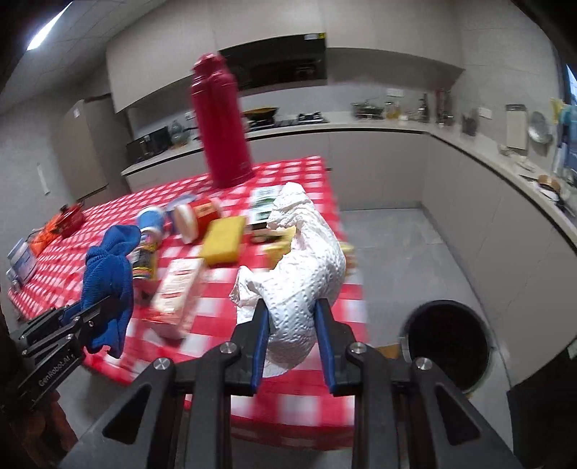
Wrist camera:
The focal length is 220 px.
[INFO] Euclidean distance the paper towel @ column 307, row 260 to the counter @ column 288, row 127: 1706 mm
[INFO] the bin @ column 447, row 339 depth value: 452 mm
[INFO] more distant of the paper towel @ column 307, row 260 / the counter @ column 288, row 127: the counter
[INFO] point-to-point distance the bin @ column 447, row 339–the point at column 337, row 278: 560 mm
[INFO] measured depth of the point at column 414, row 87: 1551 mm
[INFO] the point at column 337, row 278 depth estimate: 132 mm
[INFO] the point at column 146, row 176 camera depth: 1812 mm
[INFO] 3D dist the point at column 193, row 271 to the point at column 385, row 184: 1902 mm
